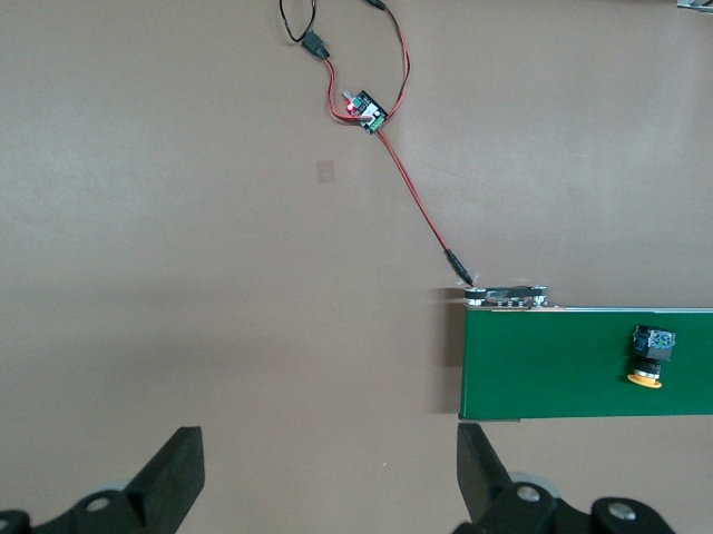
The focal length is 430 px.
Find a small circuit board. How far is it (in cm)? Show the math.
Position in the image: (360, 106)
Edges: (346, 91), (380, 125)
Size in pixels = √((380 - 346)² + (125 - 91)²) = 48 px
Actual size ≈ 6.4 cm
Depth = focal length · actual size / size in pixels = 430 · 6.4 / 48 = 57.3 cm
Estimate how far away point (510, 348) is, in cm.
56.7
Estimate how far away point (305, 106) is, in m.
0.578
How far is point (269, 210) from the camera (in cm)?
59.1
